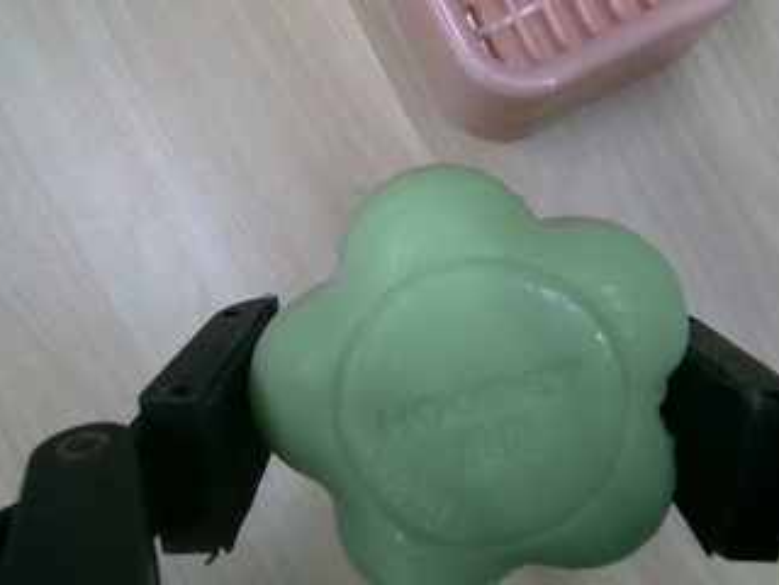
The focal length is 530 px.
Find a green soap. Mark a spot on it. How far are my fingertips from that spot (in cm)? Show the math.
Where the fingertips would meet: pixel (437, 333), depth ≈ 11.2 cm
Green soap: pixel (458, 374), depth ≈ 6.7 cm
Ahead = object depth − fingertip depth = 6.7 − 11.2 = -4.5 cm
Right of the fingertips ≈ -0.1 cm
Down from the fingertips ≈ 0.2 cm
Straight-line distance = √(ahead² + right² + down²) = √((-4.5)² + (-0.1)² + 0.2²) = 4.5 cm
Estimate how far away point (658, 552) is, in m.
0.16
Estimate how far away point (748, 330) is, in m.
0.16
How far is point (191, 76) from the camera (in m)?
0.16
